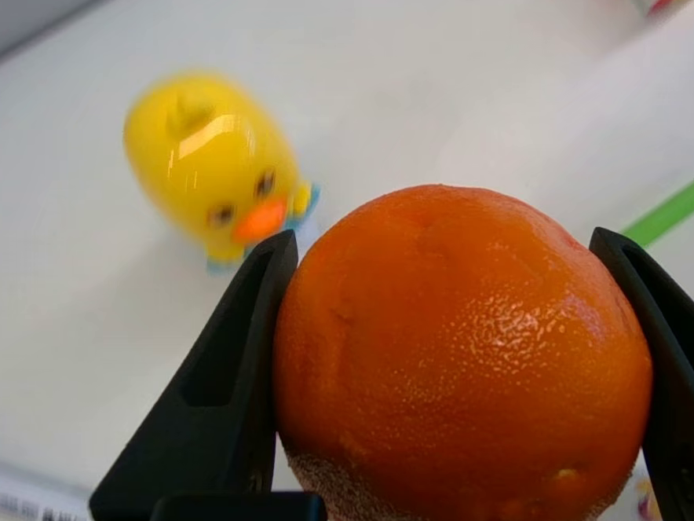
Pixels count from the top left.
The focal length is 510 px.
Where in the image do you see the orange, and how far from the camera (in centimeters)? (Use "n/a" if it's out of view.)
(x=462, y=356), 6.8 cm
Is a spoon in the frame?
No
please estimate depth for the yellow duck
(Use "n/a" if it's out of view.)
16.4 cm
